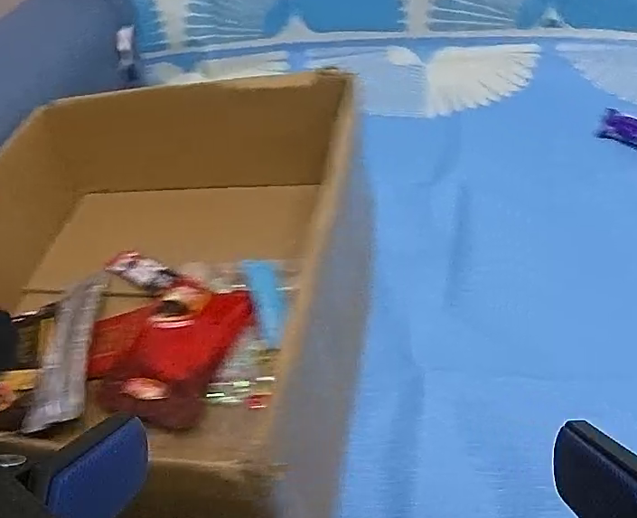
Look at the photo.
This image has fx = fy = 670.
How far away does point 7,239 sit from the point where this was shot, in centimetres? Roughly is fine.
50 centimetres

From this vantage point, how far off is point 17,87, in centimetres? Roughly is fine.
60 centimetres

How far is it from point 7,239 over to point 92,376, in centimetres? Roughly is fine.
16 centimetres

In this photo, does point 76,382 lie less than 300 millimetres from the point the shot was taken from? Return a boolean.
False

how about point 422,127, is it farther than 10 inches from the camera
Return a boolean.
True

